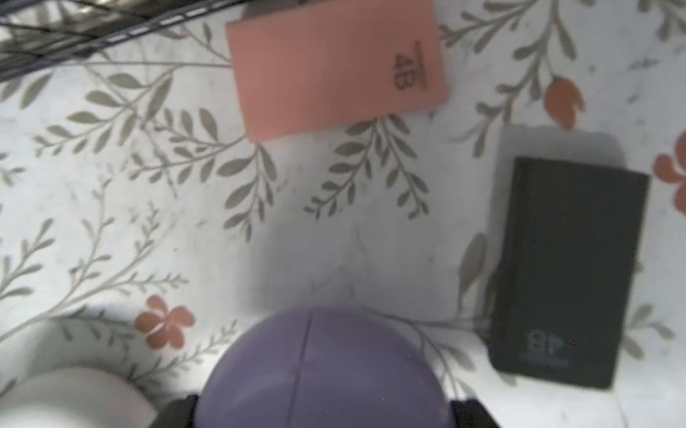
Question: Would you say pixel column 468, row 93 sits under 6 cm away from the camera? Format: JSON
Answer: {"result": false}

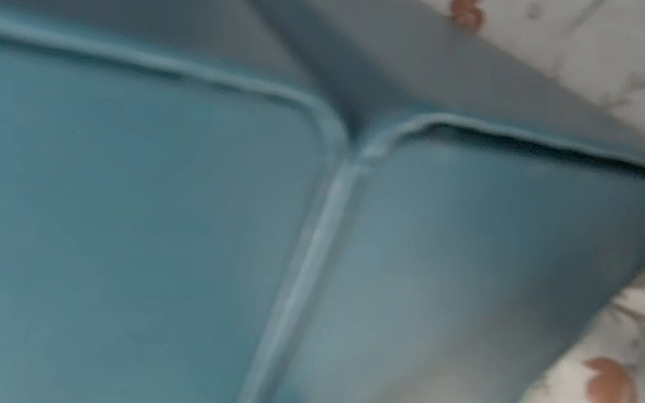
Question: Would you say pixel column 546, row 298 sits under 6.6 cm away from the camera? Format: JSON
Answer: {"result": false}

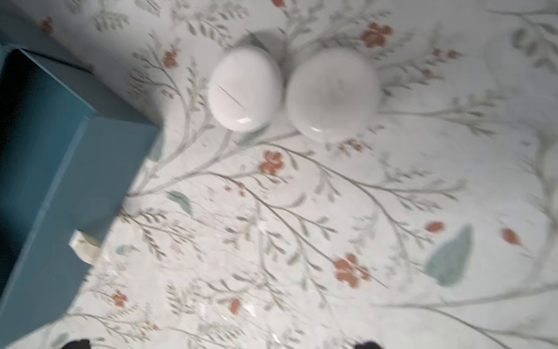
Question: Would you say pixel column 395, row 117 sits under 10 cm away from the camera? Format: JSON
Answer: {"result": false}

